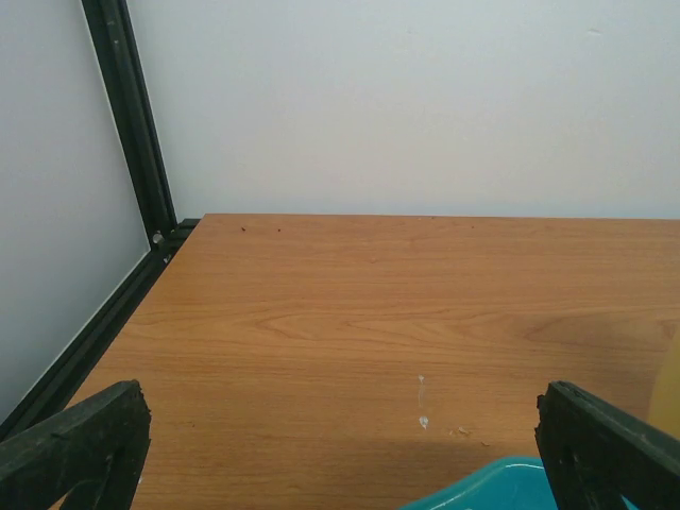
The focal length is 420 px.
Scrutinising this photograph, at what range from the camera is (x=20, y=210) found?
1.051ft

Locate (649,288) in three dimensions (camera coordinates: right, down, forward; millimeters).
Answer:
(276, 28, 362)

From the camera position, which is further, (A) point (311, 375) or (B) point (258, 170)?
(B) point (258, 170)

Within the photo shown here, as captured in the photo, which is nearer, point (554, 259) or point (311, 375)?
point (311, 375)

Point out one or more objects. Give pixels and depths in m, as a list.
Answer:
- teal dotted plate (499, 483): 0.144 m

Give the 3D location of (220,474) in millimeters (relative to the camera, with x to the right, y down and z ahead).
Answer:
(-62, 117, 221)

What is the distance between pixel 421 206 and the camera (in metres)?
0.50

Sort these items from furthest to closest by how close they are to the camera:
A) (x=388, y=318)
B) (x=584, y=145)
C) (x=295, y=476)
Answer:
(x=584, y=145) > (x=388, y=318) > (x=295, y=476)

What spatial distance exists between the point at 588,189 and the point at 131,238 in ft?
1.75

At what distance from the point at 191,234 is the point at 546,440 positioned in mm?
426

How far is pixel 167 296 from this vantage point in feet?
1.18

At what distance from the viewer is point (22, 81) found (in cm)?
31.8

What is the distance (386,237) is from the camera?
0.45 metres

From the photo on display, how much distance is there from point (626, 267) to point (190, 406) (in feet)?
1.32

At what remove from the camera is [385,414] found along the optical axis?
0.25 meters

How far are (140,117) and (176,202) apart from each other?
11.3 centimetres

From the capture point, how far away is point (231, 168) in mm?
492

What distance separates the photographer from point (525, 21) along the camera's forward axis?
396 millimetres
